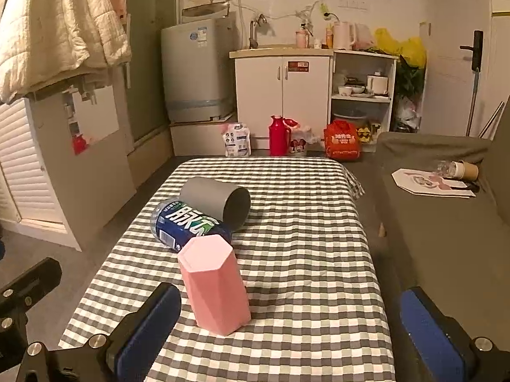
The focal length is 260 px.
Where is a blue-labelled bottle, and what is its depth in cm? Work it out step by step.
Position in the image: (187, 224)
Endpoints: (178, 253), (200, 211)
Apparent span = √((200 - 178)² + (253 - 211)²) = 47 px
Physical span ≈ 6.1 cm
Depth = focal length · physical span / apparent span = 260 · 6.1 / 47 = 33.7 cm
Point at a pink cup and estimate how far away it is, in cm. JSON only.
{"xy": [215, 283], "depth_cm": 21.6}
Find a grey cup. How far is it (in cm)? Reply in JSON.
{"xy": [216, 201], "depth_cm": 36.3}
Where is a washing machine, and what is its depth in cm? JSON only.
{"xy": [197, 68], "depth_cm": 161.3}
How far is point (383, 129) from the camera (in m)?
2.00
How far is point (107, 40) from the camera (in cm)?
75.7
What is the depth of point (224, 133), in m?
1.86
